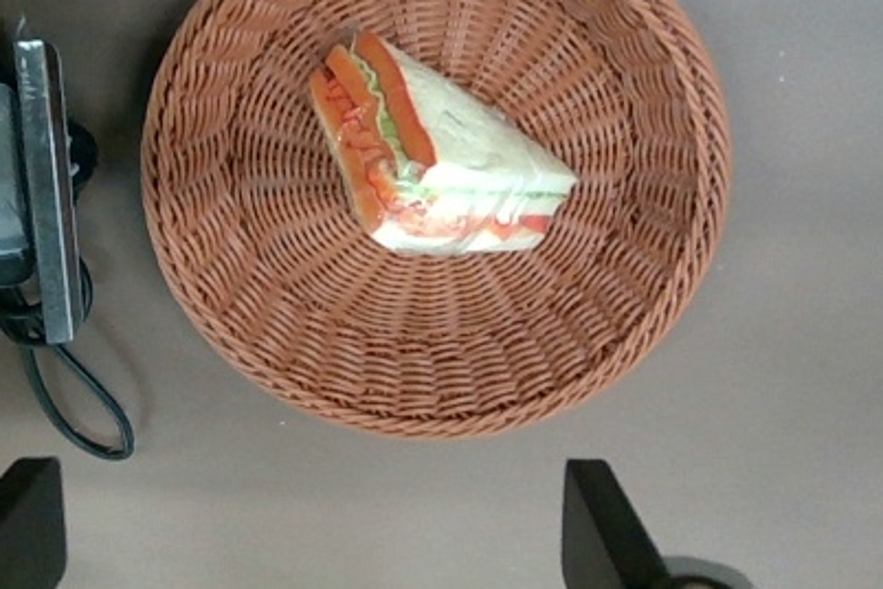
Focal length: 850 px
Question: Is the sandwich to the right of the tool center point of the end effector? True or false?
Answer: true

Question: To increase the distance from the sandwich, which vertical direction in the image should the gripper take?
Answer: down

